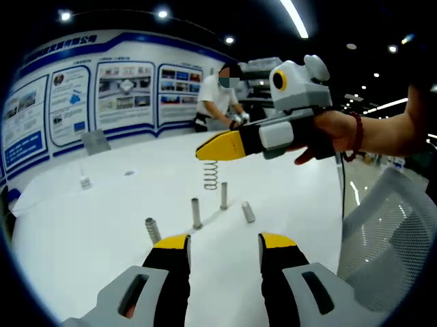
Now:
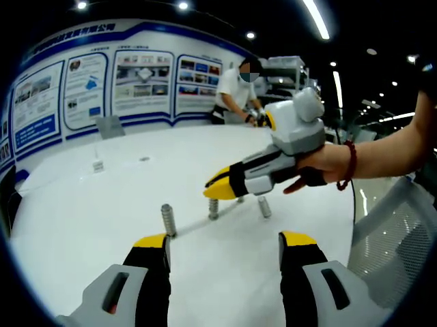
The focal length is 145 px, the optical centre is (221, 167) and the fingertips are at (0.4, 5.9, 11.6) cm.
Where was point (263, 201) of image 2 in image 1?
[247, 206]
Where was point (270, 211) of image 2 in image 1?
[254, 217]
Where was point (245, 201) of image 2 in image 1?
[228, 208]
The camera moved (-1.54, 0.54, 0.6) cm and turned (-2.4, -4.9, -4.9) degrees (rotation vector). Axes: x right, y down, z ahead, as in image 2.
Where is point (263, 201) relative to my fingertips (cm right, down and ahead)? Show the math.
Match in image 1: (247, 206)
Lens distortion: small
Corrected for the turn = (247, 206) rotated by (2.4, 4.9, 4.9) degrees = (256, 203)
Shift in x = 256 - 263 = -7 px, too small to triangulate
Depth: about 27.3 cm
Right of the camera: about 8.4 cm
Down from the camera: about 6.8 cm
From the fingertips = (right, down, depth) - fingertips = (8.4, 6.8, 27.3) - (0.4, 5.9, 11.6) = (8.0, 0.9, 15.7) cm
Between the fingers? no
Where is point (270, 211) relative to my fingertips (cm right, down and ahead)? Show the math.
Match in image 1: (254, 217)
Lens distortion: small
Corrected for the turn = (254, 217) rotated by (2.4, 4.9, 4.9) degrees = (263, 214)
Shift in x = 263 - 270 = -7 px, too small to triangulate
Depth: about 24.8 cm
Right of the camera: about 9.0 cm
Down from the camera: about 8.3 cm
From the fingertips = (right, down, depth) - fingertips = (9.0, 8.3, 24.8) - (0.4, 5.9, 11.6) = (8.6, 2.4, 13.2) cm
Between the fingers? no
